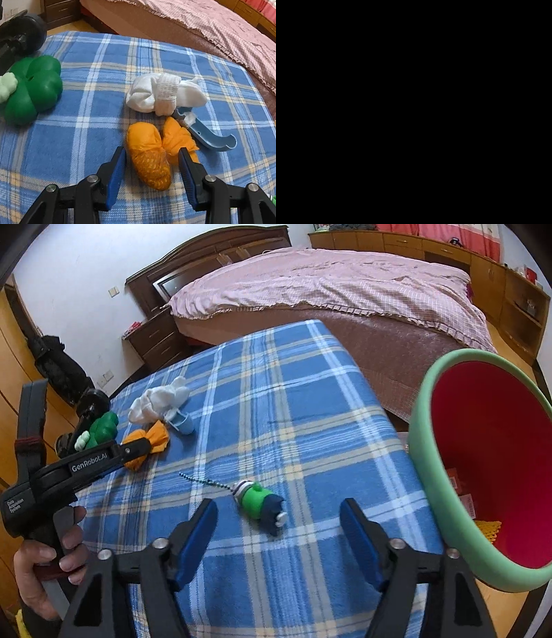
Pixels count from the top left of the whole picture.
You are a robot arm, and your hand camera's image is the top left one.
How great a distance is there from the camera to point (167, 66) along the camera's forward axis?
0.21m

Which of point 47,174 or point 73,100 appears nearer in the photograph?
point 47,174

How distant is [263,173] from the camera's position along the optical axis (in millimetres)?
131

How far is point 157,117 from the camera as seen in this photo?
0.15 metres

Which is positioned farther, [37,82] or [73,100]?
[73,100]

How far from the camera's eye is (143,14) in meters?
0.73

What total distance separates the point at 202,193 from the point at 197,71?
7.75 inches

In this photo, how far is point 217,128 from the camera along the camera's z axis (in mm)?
161

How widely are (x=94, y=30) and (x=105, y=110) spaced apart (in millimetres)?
1377

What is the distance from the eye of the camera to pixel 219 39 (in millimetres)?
550

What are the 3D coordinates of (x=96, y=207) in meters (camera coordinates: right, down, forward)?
(-0.023, 0.049, 0.062)

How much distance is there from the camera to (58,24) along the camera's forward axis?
3.911 feet

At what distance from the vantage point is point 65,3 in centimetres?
104.8

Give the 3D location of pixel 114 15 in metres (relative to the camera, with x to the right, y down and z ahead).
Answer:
(-0.191, -0.707, 0.908)

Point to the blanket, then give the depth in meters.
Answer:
[60, 158], 0.114 meters

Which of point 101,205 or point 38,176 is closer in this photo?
point 101,205

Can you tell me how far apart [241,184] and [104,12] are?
128.1 centimetres

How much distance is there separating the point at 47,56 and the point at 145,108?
5.38 inches
